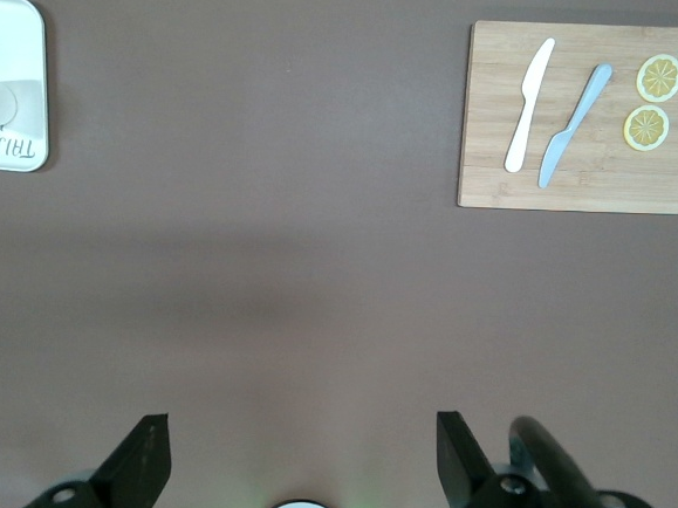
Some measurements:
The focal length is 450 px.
Estimate how far from the lens the spot at pixel [200, 198] is. In cm, please. Format: JSON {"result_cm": 63.0}
the depth at the tray at [4, 25] (cm)? Format: JSON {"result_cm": 57.8}
Not the pixel distance, the real one: how far is the tray at [4, 25] from the spot at pixel [610, 246] (cm)? Format: JSON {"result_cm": 87.5}
Estimate the distance from the camera to the spot at pixel [610, 246]. In cm, please. Format: JSON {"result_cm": 65.0}
